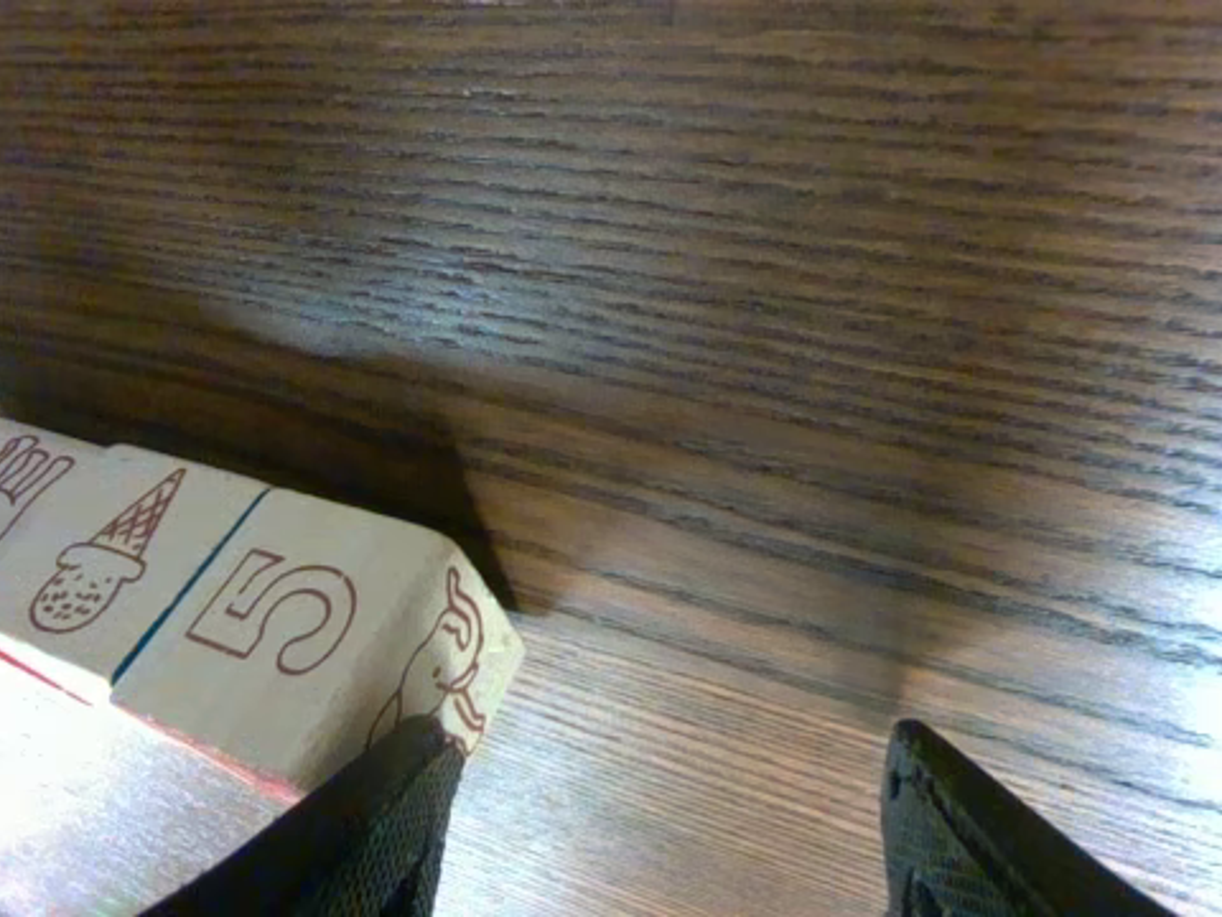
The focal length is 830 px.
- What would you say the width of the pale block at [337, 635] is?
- roughly 4.1cm
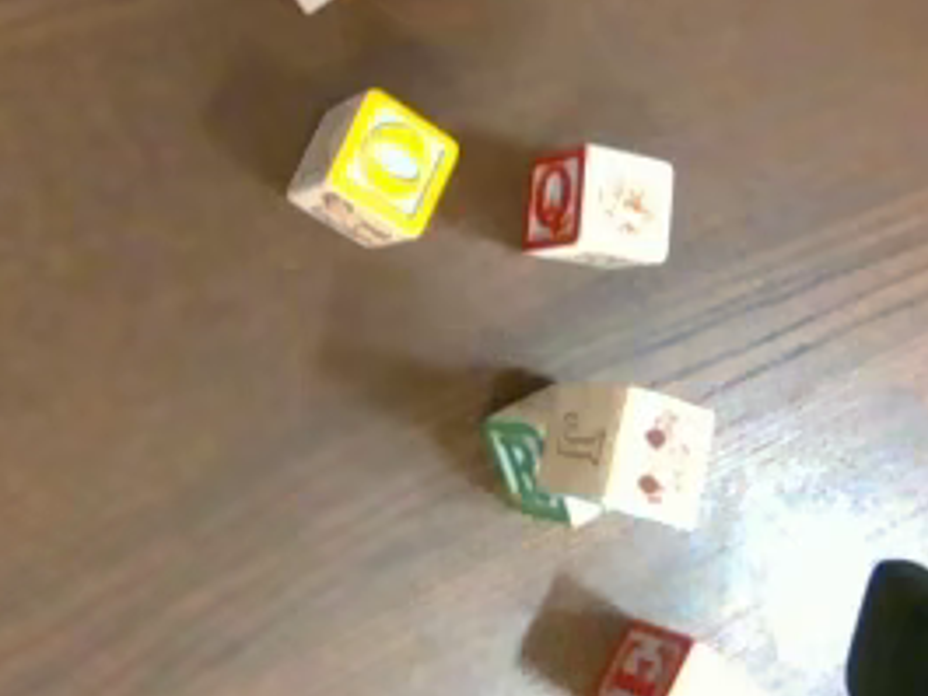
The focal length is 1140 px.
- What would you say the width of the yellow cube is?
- roughly 3.7cm
